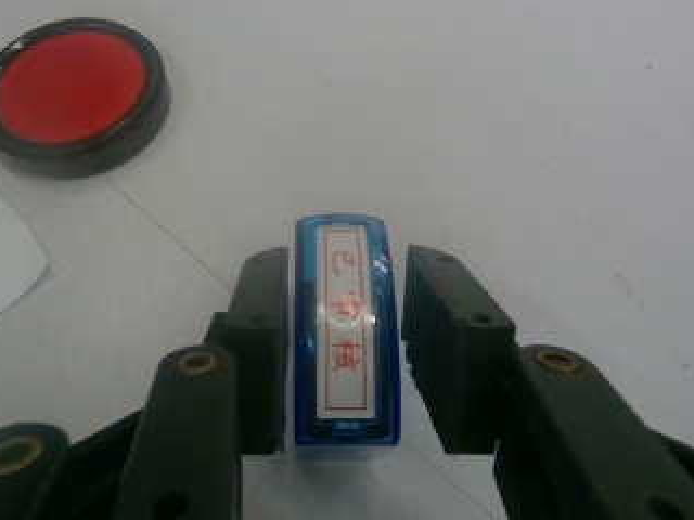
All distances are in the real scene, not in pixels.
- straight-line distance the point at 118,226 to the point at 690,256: 19.3 centimeters
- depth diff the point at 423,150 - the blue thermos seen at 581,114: can't see any blue thermos
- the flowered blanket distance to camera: no flowered blanket in this image
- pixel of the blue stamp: 345,326
